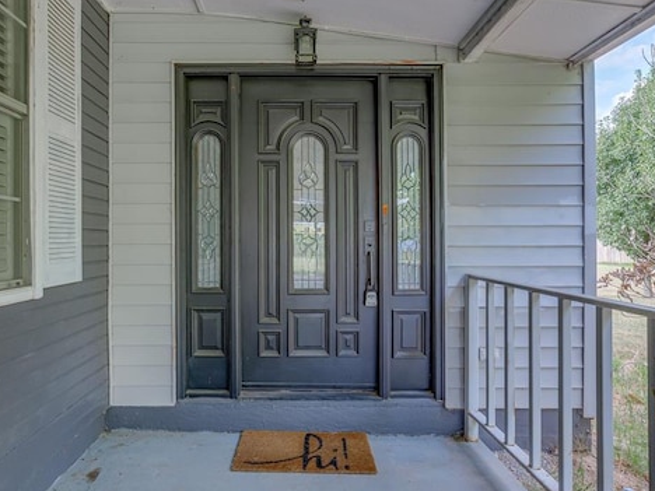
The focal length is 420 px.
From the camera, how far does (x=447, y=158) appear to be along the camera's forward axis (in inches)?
109

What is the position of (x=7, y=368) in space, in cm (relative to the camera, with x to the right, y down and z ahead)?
(-132, 51, 165)

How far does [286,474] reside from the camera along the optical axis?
2.17m

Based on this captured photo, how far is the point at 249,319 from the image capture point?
2.78 m

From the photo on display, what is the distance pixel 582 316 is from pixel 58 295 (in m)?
3.04

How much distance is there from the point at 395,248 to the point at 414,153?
2.10 ft

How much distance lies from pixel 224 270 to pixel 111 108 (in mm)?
1252

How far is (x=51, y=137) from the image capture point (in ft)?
6.44

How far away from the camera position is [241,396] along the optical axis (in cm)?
268

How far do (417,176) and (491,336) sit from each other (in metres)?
1.08

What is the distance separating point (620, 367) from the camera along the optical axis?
3785 mm

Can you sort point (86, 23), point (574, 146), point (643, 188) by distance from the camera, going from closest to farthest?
1. point (86, 23)
2. point (574, 146)
3. point (643, 188)

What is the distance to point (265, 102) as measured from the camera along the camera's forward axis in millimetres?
2778

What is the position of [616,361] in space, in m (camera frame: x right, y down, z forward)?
(2.54, 1.03, 3.95)

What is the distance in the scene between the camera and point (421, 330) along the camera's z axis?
9.29 ft

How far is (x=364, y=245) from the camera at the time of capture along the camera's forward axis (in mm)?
2817

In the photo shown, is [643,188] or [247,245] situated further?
[643,188]

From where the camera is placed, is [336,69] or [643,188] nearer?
[336,69]

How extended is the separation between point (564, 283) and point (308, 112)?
6.45ft

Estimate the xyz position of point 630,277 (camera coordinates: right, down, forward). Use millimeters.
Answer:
(2776, 297, 4124)

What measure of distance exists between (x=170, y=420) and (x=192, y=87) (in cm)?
215

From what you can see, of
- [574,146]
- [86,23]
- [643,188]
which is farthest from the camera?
[643,188]
